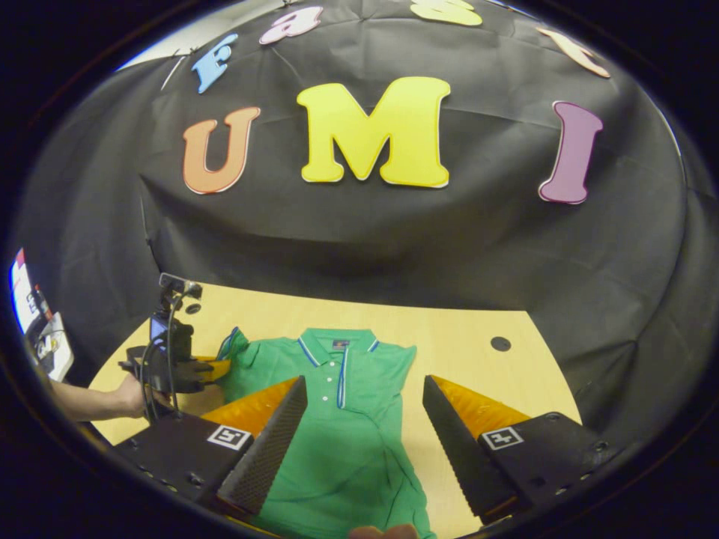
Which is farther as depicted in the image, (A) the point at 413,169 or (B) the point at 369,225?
(B) the point at 369,225

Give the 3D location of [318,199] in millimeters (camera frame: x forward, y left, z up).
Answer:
(563, 101, 196)

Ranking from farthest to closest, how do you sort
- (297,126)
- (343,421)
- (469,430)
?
(297,126), (343,421), (469,430)

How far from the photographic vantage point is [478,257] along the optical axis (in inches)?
21.32

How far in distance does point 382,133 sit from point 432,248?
329 millimetres

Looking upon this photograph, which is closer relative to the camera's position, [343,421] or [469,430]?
[469,430]

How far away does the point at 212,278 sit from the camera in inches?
31.08

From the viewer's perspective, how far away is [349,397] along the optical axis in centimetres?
36.0

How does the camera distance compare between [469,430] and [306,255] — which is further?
[306,255]

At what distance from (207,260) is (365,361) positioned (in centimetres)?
69.0

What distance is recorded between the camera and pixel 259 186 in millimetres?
574

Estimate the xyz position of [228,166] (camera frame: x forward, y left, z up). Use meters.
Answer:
(0.553, 0.376, 0.337)

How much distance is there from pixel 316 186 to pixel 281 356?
0.446 m

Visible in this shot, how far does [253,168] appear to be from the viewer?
1.811ft

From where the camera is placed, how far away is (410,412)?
335 mm

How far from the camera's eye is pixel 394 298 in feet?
2.176

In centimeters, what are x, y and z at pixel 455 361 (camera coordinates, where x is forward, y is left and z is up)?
(43.7, -20.0, -21.8)

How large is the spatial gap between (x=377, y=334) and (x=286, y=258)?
1.158ft

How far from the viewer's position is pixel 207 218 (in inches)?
25.17

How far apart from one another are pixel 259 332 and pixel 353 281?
29.6cm

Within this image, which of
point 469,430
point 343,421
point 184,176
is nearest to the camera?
point 469,430

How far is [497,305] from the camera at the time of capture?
594mm

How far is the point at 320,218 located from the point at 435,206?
0.279 m
